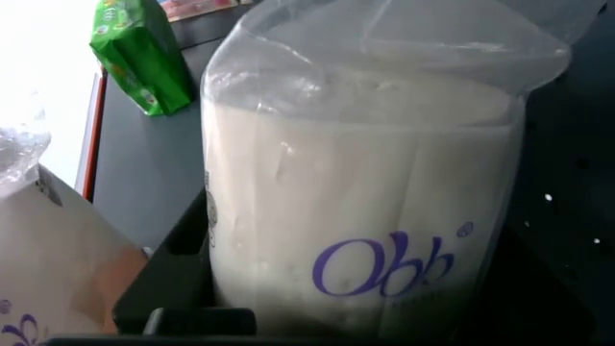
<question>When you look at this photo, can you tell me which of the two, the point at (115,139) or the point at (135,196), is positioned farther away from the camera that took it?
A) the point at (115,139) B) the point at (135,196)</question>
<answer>A</answer>
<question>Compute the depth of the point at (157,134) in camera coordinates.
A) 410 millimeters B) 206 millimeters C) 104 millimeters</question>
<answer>A</answer>
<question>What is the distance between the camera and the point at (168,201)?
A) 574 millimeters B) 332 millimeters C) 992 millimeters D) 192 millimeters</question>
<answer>B</answer>
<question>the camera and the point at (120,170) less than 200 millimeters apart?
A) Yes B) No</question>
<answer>B</answer>
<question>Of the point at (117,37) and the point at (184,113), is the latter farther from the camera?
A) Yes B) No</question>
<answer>A</answer>
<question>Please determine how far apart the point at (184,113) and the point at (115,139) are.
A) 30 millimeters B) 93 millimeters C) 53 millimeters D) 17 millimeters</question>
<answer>B</answer>
